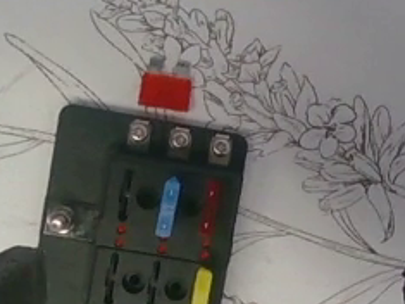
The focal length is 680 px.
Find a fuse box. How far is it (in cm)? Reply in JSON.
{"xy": [144, 225], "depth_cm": 23.8}
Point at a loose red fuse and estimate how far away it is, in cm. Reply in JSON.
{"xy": [168, 92], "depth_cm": 25.3}
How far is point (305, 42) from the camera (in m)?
0.258
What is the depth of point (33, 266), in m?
0.141
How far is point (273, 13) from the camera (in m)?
0.256
